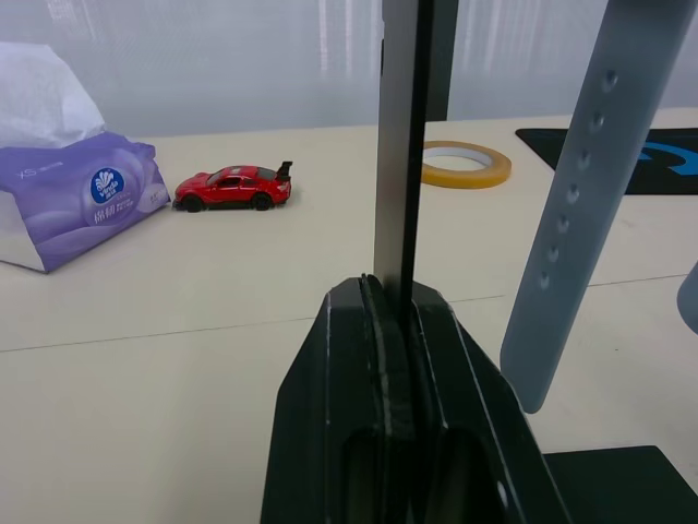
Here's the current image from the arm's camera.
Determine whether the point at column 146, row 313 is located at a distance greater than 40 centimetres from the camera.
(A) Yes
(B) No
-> (B)
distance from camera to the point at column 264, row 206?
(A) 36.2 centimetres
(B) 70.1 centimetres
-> (A)
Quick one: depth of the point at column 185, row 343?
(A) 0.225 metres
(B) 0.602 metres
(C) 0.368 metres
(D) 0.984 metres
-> (A)
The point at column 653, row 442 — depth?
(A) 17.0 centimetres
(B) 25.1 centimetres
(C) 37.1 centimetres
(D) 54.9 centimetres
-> (A)
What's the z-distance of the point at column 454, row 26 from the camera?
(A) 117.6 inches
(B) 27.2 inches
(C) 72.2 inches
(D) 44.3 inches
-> (B)
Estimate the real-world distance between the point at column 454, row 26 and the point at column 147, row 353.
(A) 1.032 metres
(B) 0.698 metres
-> (B)
